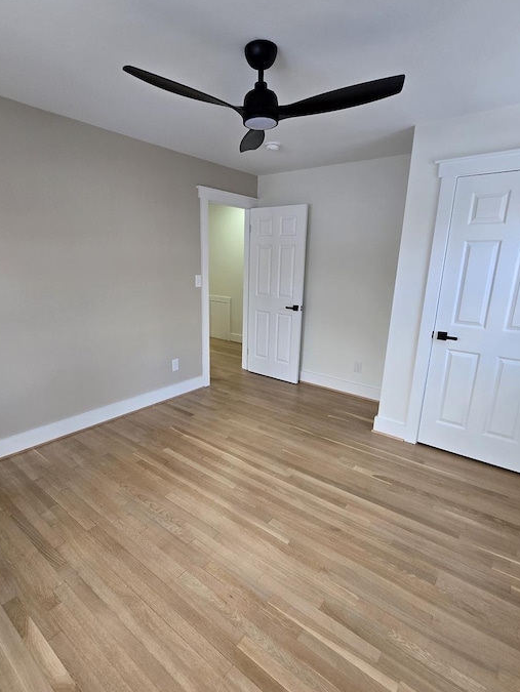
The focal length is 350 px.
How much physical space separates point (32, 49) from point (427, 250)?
2668 mm

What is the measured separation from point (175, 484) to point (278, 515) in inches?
28.1

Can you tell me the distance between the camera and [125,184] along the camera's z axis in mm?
2959

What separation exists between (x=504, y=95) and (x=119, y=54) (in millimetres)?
2171

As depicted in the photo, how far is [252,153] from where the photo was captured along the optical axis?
10.8ft

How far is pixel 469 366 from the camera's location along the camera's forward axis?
260 cm

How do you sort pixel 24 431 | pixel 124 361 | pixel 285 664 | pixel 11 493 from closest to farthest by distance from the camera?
pixel 285 664 → pixel 11 493 → pixel 24 431 → pixel 124 361

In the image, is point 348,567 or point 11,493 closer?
point 348,567

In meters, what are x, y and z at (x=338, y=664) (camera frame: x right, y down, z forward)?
(0.29, 1.20, 1.29)

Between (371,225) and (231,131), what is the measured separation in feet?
5.45

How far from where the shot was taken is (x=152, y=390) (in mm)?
3510

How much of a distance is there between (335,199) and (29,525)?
3.78 meters

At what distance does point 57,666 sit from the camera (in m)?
1.24

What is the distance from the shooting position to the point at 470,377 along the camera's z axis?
260 cm

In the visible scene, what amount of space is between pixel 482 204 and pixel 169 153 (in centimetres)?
263

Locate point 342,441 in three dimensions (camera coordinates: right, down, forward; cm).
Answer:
(68, 80, 290)

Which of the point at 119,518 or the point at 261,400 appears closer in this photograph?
the point at 119,518

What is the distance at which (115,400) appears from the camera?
320cm

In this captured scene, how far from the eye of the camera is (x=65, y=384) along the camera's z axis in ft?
9.22

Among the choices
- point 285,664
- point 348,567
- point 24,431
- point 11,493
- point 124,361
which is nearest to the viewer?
point 285,664

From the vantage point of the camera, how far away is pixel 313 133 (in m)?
2.69

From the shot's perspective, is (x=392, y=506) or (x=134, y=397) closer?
(x=392, y=506)

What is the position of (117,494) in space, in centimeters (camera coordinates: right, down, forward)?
(-90, 94, 217)
